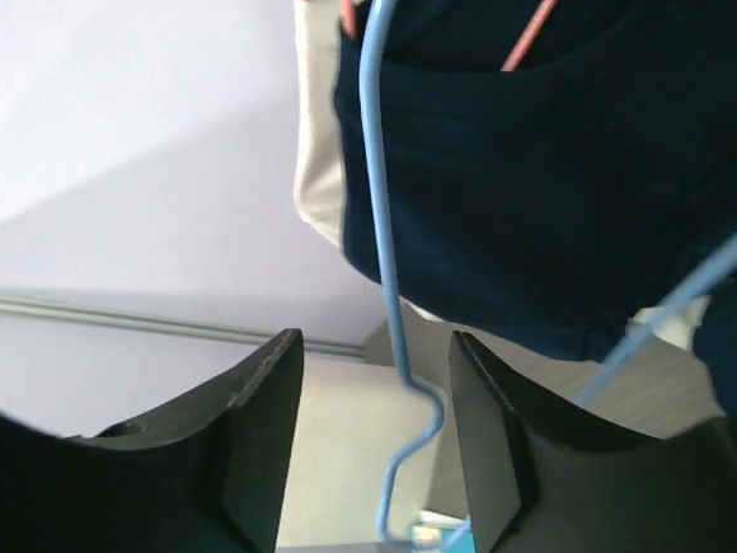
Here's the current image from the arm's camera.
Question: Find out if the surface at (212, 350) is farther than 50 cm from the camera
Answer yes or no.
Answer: yes

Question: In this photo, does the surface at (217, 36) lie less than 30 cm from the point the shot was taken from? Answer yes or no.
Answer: no

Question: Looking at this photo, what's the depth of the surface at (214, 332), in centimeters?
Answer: approx. 108.4 cm

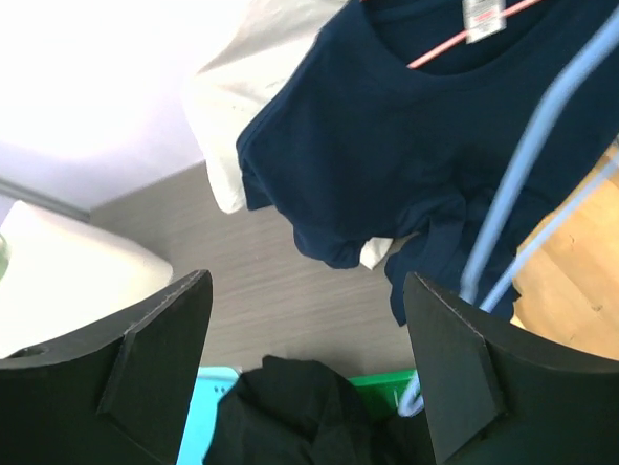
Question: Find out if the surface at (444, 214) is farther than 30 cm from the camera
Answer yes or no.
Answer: yes

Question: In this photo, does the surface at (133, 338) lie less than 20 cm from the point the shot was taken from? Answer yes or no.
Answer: yes

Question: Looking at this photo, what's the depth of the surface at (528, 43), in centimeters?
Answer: approx. 29.7 cm

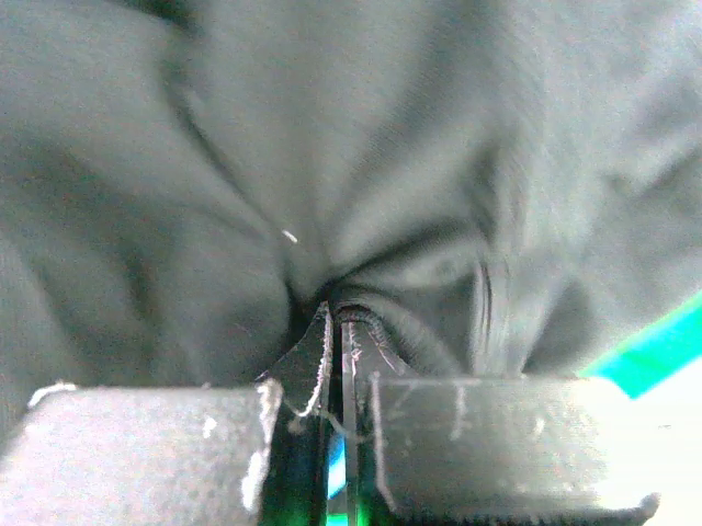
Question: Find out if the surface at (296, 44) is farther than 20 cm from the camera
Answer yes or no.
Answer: no

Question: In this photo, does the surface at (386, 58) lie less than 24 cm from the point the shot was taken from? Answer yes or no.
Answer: yes

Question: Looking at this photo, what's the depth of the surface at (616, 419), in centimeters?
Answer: approx. 3.3 cm

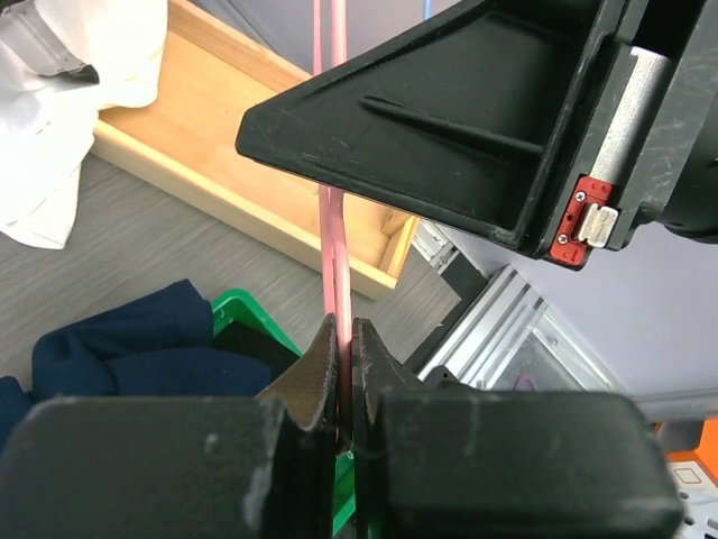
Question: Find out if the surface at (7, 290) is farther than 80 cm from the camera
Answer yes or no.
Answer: no

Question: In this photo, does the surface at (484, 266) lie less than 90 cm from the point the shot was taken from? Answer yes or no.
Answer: yes

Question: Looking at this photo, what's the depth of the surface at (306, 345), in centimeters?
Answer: approx. 52.7 cm

